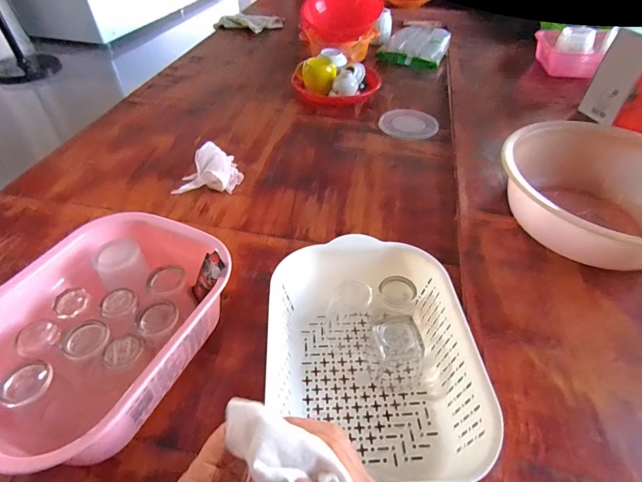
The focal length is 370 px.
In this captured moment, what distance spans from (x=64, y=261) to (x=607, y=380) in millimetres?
703

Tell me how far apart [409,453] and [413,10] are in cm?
178.6

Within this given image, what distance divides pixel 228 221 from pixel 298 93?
1.773ft

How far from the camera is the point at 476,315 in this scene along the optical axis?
0.515 metres

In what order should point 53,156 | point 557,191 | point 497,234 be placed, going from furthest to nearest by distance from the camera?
point 53,156 > point 557,191 > point 497,234

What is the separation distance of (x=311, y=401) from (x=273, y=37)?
139.3cm

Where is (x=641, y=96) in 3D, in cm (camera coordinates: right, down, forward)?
(58.7, -26.4, 67.8)

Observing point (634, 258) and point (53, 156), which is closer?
point (634, 258)

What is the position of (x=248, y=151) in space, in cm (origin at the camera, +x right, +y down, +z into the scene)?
(-16.7, -20.6, 85.7)

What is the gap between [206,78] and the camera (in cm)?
116.1

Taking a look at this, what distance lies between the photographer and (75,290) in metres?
0.459

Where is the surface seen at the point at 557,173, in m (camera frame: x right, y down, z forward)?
(0.483, -0.137, 0.756)

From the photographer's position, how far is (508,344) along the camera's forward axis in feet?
1.584

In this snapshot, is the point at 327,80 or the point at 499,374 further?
the point at 327,80

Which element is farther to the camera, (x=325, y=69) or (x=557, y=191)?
(x=325, y=69)

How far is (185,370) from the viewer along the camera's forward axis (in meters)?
0.473

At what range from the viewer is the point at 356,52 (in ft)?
3.967

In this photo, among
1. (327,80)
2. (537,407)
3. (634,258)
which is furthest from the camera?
(327,80)

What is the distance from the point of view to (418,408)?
1.468 ft

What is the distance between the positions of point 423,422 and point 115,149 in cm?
86.3

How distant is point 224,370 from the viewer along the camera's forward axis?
481mm

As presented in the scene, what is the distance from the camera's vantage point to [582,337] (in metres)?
0.498

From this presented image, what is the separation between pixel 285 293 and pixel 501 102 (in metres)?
0.843
